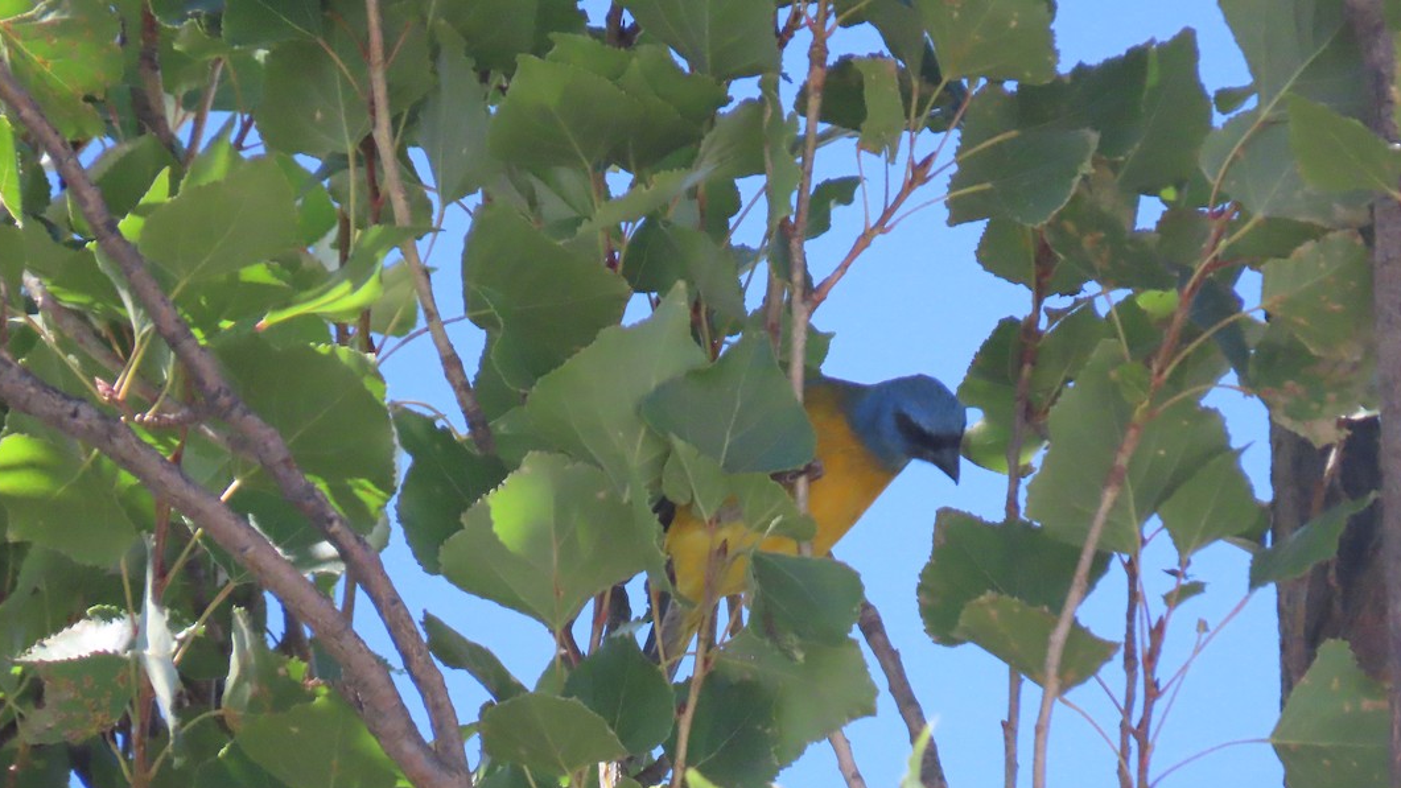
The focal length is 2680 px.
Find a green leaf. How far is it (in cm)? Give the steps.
Position in the image: (600, 108)
Edge pixels: (491, 120), (770, 41)
Size in the image = sqrt((770 - 491)^2 + (120 - 41)^2) = 290 px
Physical size: about 9.2 cm
Depth = focal length * physical size / size in the image = 2680 * 9.2 / 290 = 85.0 cm
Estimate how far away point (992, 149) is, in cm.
89.1
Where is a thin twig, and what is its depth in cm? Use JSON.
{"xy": [1067, 626], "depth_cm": 80.7}
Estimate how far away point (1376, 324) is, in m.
0.89
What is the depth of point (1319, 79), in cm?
91.3
